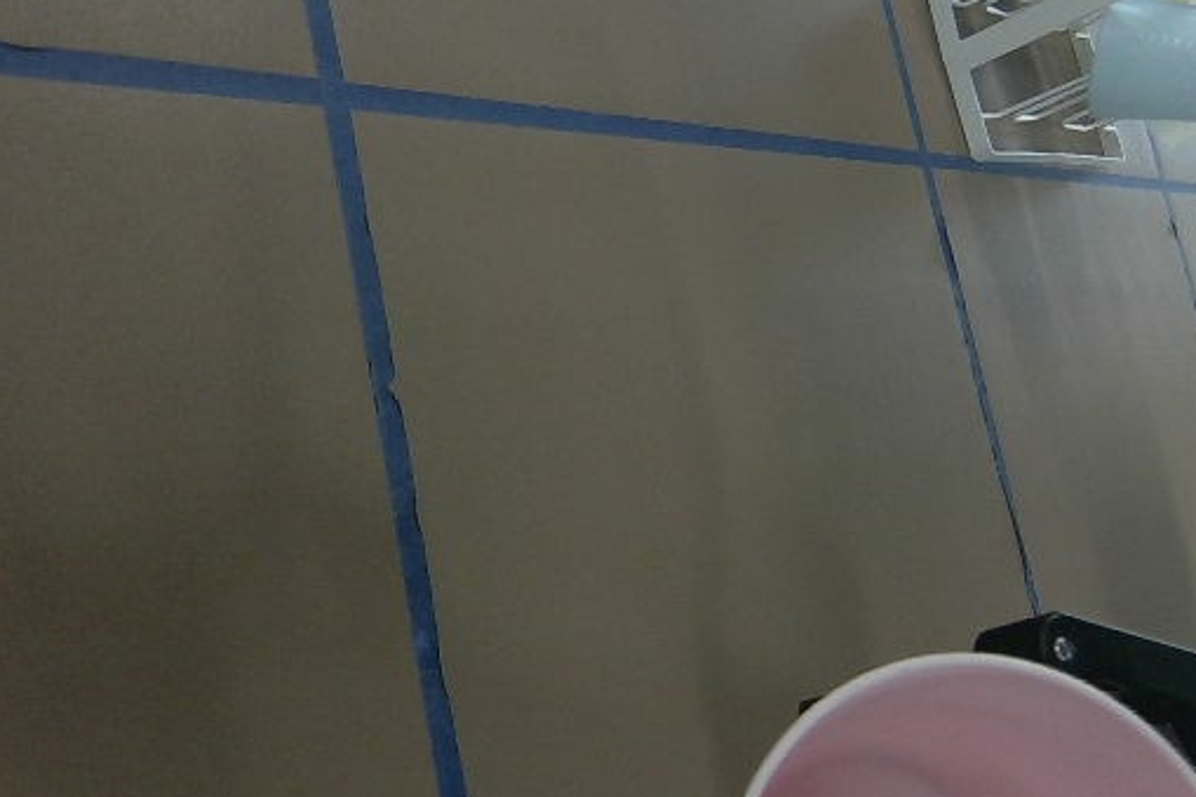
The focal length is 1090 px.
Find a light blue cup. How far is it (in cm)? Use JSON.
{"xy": [1168, 59], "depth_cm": 63.0}
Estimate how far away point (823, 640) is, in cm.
48.4
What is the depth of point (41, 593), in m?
0.276
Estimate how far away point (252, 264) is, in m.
0.337
